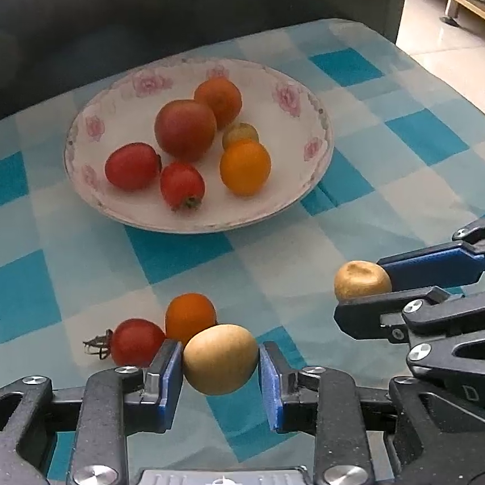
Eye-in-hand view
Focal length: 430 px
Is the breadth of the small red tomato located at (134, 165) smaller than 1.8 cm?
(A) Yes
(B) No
(B)
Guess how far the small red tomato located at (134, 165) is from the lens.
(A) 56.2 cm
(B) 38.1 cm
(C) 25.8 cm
(C)
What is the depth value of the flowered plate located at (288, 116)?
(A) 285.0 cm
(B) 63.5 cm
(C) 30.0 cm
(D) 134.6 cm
(C)
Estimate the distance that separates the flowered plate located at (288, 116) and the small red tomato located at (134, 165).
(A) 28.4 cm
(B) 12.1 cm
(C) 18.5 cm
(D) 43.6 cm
(B)
